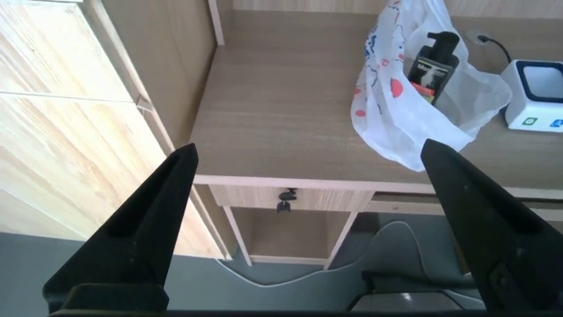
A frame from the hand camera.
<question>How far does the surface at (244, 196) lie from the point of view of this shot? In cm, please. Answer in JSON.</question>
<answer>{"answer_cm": 52.3}</answer>
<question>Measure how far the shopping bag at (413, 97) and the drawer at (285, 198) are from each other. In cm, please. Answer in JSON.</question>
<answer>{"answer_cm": 23.9}</answer>
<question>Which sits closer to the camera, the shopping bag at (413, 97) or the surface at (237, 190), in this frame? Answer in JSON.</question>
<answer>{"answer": "shopping bag at (413, 97)"}</answer>
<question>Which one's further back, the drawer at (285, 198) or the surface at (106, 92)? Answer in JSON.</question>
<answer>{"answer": "drawer at (285, 198)"}</answer>
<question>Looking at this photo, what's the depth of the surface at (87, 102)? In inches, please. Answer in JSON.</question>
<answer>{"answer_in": 15.1}</answer>
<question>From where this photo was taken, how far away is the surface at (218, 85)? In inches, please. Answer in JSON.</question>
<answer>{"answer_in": 21.6}</answer>
